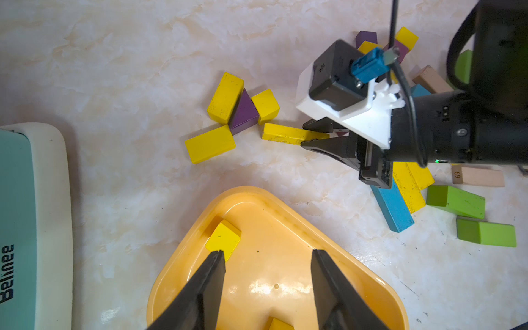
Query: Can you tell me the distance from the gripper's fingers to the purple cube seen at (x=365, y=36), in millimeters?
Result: 352 millimeters
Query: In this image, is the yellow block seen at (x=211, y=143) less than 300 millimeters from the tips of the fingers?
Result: Yep
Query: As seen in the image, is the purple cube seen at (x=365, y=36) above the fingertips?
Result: Yep
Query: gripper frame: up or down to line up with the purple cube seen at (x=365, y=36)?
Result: Up
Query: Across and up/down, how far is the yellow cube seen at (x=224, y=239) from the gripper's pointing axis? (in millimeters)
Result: Left by 47 millimeters / down by 84 millimeters
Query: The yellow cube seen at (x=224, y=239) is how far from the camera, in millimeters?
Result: 209 millimeters
